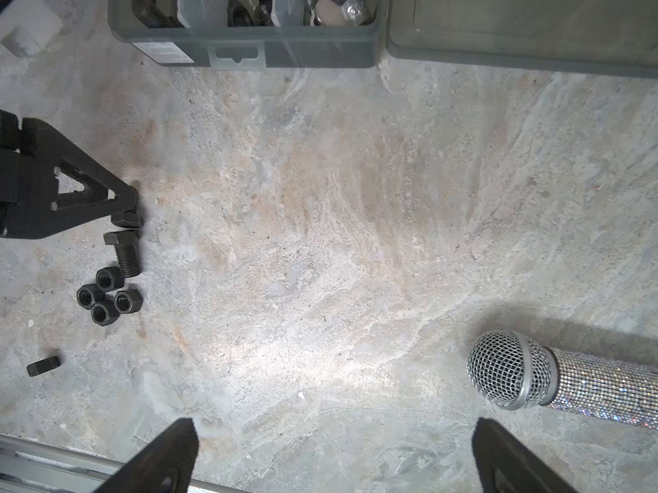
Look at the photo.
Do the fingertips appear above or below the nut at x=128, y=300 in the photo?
Below
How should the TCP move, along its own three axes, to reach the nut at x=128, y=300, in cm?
Left by 19.2 cm; down by 5.6 cm; forward by 17.1 cm
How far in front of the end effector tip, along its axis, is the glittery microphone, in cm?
7.2 cm
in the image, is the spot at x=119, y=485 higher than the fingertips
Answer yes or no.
No
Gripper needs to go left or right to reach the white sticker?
Left
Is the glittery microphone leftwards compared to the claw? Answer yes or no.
No
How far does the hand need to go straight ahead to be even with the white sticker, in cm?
21.1 cm
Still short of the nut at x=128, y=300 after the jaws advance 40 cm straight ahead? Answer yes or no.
No
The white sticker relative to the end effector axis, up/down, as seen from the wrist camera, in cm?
Up by 13.1 cm
